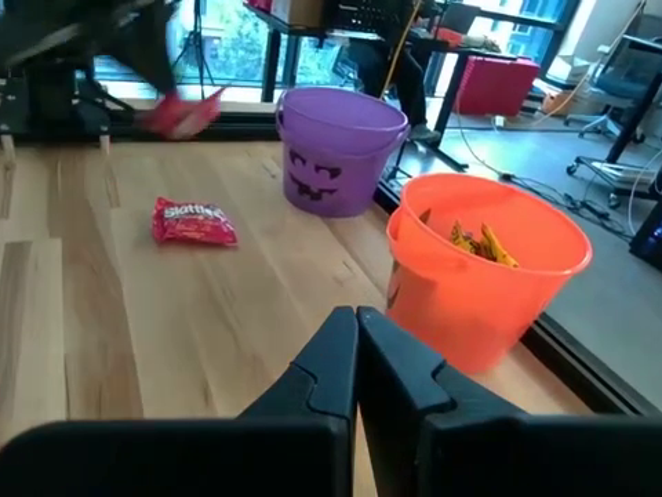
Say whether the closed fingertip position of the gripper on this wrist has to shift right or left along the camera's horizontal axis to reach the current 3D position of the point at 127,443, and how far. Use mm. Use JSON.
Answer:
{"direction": "left", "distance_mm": 23}

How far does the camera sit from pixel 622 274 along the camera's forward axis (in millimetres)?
2384

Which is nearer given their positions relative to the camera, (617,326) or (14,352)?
(14,352)

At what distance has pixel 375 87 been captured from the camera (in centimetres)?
282.8

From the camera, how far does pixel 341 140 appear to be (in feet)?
1.517

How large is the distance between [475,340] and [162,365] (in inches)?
9.00

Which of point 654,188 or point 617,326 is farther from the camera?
point 654,188

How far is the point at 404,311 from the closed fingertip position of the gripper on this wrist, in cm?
25.8

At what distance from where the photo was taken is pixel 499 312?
1.038 feet

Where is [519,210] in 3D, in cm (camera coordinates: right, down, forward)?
(16.6, -3.4, 39.9)

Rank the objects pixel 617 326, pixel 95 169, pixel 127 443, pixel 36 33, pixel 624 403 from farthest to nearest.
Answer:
pixel 617 326, pixel 95 169, pixel 624 403, pixel 36 33, pixel 127 443

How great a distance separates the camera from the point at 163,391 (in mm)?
294

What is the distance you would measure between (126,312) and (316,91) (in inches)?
13.84

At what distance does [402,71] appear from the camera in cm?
295.0

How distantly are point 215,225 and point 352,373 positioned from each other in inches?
15.53

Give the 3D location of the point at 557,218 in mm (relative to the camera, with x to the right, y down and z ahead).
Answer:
(187, -25, 374)

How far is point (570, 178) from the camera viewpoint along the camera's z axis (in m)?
3.396

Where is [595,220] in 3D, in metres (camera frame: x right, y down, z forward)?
(1.690, -0.182, 2.903)

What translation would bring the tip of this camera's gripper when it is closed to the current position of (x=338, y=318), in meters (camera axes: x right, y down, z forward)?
(-0.006, -0.003, -0.011)

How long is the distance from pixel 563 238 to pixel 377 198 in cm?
26.3

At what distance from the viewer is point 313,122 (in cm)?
46.0

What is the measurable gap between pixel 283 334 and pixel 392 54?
2389 millimetres

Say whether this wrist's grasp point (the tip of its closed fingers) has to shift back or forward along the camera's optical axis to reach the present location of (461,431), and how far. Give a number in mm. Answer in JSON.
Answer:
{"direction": "back", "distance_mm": 58}

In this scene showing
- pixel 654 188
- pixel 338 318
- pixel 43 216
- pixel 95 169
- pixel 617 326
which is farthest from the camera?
pixel 654 188

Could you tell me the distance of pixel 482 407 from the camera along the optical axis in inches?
2.41

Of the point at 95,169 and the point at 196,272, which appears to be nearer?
the point at 196,272

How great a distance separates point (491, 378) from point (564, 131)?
489.8 centimetres
